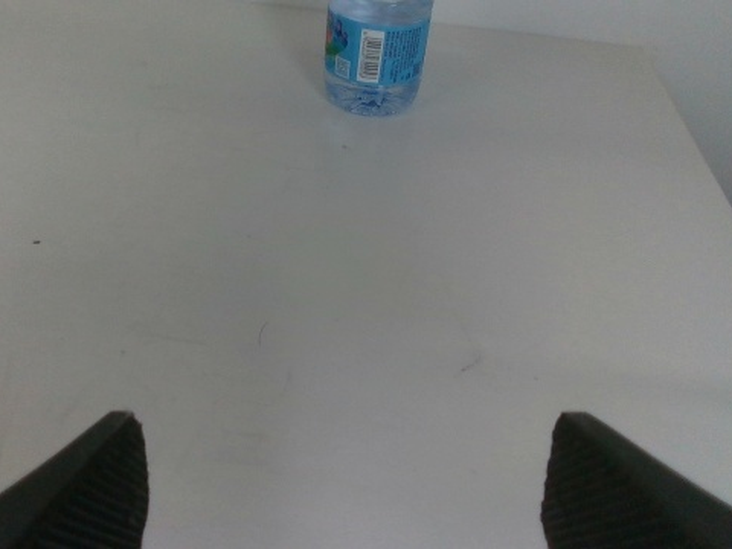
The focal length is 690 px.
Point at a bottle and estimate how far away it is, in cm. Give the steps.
Position in the image: (377, 28)
Endpoints: (325, 57), (423, 57)
Size in pixels = 423 − 325 = 98 px
Real size ≈ 6.5 cm
Depth = focal length × real size / size in pixels = 690 × 6.5 / 98 = 45.8 cm
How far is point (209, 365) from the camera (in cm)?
29.7
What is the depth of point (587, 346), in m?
0.323
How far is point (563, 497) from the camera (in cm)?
11.1
